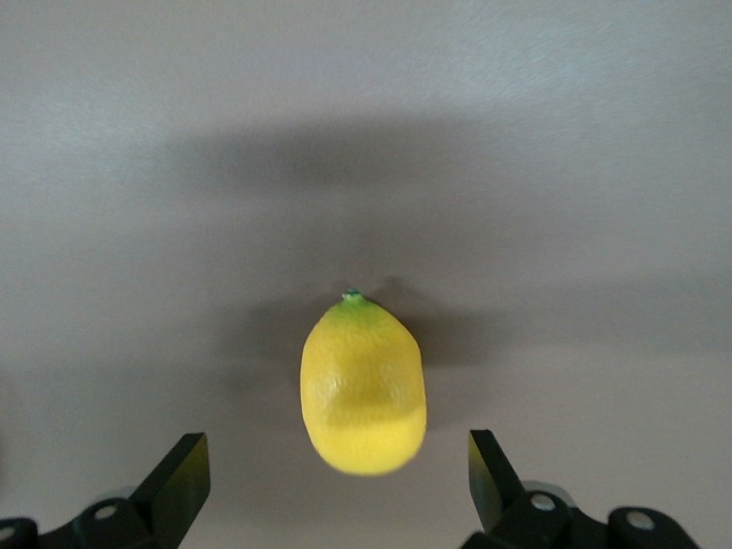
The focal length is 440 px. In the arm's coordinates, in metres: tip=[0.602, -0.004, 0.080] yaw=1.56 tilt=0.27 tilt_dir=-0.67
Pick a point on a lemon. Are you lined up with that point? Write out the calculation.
Lemon: at (363, 387)
Going straight down, the gripper lands at: (355, 390)
Offset right in the image ≈ 0.003 m
Offset up in the image ≈ 0.001 m
Image right, in the arm's axes = (cos(yaw), sin(yaw)) = (cos(1.56), sin(1.56)) = (0.011, 1.000)
Image up, in the arm's axes = (-sin(yaw), cos(yaw)) = (-1.000, 0.011)
Move = offset right × image right + offset up × image up = 0.003 × (0.011, 1.000) + 0.001 × (-1.000, 0.011) = (-0.001, 0.003) m
New position = tip + move = (0.602, -0.004) + (-0.001, 0.003) = (0.601, -0.001) m
Length of the move = √((-0.001)² + 0.003²) = 0.003 m
Lined up (within 0.02 m)? 0.003 < 0.02, so yes
